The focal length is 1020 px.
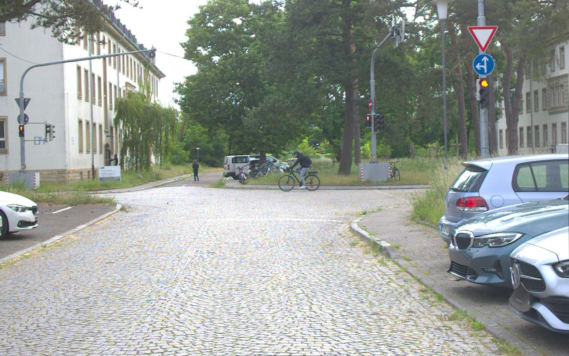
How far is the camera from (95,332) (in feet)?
29.8

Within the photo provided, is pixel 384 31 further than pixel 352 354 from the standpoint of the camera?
Yes

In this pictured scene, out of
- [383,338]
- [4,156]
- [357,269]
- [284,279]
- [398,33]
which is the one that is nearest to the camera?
[383,338]

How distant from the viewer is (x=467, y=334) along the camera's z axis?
918cm

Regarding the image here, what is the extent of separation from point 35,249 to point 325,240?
17.5 feet

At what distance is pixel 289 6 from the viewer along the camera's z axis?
57662 mm

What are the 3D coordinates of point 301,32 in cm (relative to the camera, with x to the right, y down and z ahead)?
(106, -795, 5720)

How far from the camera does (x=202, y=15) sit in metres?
70.5

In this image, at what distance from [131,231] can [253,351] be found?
1419 cm

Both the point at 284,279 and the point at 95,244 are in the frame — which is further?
the point at 95,244

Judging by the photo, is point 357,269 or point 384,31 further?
point 384,31

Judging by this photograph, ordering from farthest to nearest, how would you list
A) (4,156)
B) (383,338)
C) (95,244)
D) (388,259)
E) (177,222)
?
(4,156) → (177,222) → (95,244) → (388,259) → (383,338)

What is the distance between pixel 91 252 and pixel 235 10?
5436 cm

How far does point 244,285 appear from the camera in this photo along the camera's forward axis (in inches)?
474

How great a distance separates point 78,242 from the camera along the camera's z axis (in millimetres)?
20327

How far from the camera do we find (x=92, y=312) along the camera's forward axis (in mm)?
10136

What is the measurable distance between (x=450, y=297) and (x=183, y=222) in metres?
14.3

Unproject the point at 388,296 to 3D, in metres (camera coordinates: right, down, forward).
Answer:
(1.20, 1.38, 11.57)

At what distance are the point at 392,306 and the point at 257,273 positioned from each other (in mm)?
3004

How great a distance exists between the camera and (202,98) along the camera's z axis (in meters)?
69.2

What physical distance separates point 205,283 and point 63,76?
50451 millimetres

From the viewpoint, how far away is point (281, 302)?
10.7m

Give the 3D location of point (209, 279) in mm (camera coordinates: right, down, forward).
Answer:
(-903, 1300, 12637)
